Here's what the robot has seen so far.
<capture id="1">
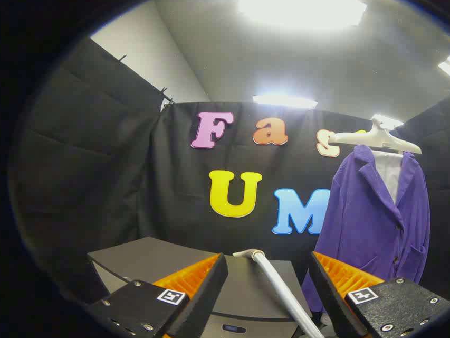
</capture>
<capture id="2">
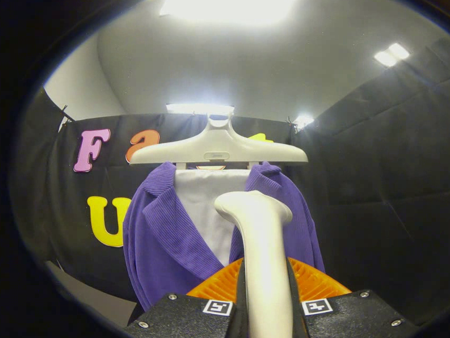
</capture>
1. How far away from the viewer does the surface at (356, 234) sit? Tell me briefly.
51.1 cm, roughly.
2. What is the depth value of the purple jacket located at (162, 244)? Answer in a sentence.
It's roughly 23.6 cm from the lens.
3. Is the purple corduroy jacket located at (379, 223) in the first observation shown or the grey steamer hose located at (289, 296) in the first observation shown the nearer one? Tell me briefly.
Looks like the grey steamer hose.
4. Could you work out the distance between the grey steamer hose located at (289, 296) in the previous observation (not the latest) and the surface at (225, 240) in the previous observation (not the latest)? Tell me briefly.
~81.3 cm
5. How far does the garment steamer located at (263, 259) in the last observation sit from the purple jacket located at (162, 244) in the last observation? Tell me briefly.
19.4 cm
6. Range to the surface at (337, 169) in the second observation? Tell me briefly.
Estimated at 69.5 cm.
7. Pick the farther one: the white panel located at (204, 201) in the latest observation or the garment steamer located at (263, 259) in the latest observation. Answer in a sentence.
The white panel sits farther back.
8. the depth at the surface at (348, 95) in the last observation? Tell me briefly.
About 63.4 cm from the camera.
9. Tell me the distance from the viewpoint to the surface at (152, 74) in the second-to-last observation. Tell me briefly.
127.3 cm.
